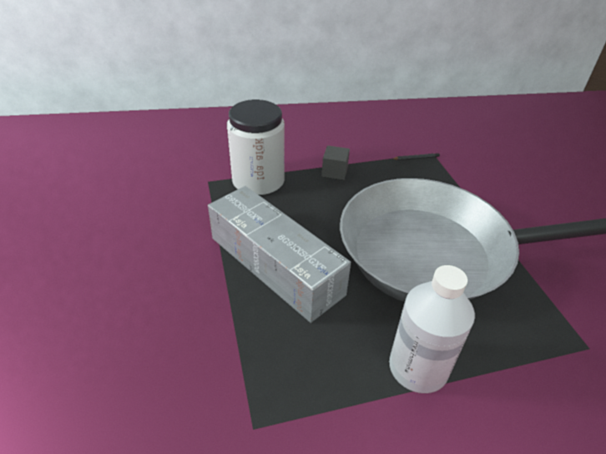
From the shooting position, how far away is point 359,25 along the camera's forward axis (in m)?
1.009

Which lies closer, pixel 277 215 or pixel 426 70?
pixel 277 215

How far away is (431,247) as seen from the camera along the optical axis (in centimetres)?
68.1

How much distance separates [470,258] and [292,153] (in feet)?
1.199

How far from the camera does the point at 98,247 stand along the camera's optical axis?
26.35 inches

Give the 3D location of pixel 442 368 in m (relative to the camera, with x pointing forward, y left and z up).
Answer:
(0.485, -0.144, -0.146)

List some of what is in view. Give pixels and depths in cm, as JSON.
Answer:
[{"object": "bottle", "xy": [431, 331], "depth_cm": 44.7}, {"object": "block", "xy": [335, 162], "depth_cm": 78.1}, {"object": "pencil", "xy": [416, 156], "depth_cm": 85.1}, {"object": "box", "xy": [280, 252], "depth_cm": 58.1}]

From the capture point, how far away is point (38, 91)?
39.63 inches

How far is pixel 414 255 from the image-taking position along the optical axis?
66.8cm

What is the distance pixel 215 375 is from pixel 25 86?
812mm

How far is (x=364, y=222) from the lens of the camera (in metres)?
0.710

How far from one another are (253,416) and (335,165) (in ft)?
1.418

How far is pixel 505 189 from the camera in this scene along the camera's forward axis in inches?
31.30

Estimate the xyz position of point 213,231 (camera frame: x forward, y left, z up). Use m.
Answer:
(0.674, 0.127, -0.007)

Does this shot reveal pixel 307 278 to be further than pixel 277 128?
No

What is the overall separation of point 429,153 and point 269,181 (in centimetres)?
30.9

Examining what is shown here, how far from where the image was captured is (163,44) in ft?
3.211

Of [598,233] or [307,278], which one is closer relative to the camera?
[307,278]
